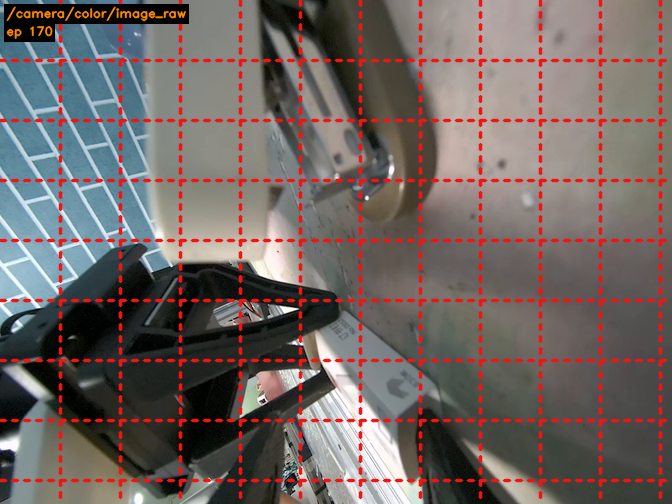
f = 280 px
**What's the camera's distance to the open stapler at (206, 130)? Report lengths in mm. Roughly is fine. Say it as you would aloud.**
forty-two millimetres

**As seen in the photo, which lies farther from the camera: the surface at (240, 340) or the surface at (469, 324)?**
the surface at (240, 340)

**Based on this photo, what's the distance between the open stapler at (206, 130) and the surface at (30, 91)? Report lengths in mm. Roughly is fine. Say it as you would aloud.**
seven hundred five millimetres

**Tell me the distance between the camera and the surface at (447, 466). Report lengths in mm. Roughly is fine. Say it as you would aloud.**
sixty-six millimetres

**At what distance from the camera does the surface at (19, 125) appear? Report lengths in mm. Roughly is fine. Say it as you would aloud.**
five hundred five millimetres

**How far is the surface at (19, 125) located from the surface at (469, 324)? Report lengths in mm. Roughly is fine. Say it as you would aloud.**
seven hundred forty-five millimetres

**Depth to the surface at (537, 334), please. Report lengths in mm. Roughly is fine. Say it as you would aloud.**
forty-eight millimetres

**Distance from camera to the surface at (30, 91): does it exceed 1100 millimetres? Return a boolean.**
false

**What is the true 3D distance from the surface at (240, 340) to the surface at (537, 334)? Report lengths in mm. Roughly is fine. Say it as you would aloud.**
ninety-four millimetres

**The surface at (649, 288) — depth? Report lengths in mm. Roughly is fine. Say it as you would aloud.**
thirty-three millimetres

